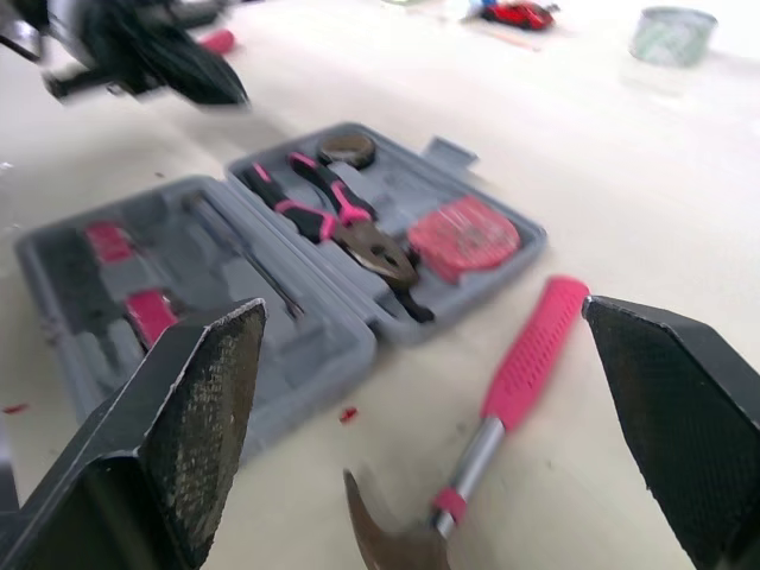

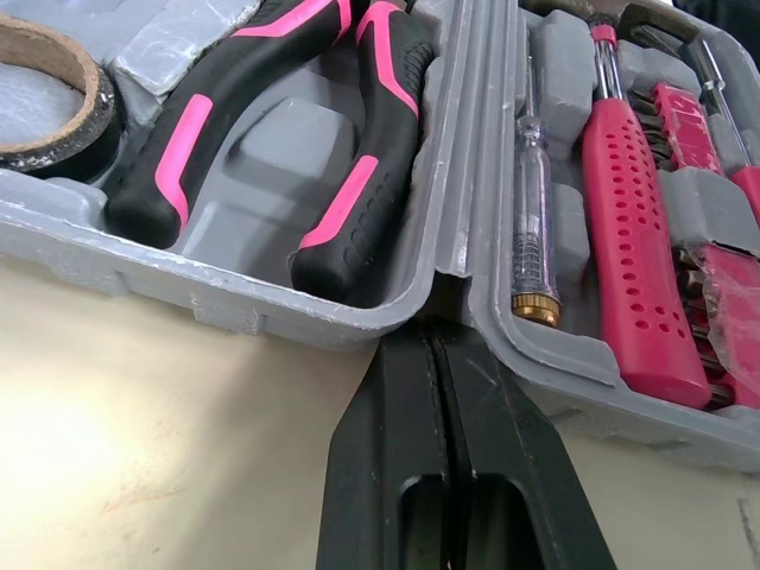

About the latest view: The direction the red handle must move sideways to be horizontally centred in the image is left.
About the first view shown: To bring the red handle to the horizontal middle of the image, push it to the left.
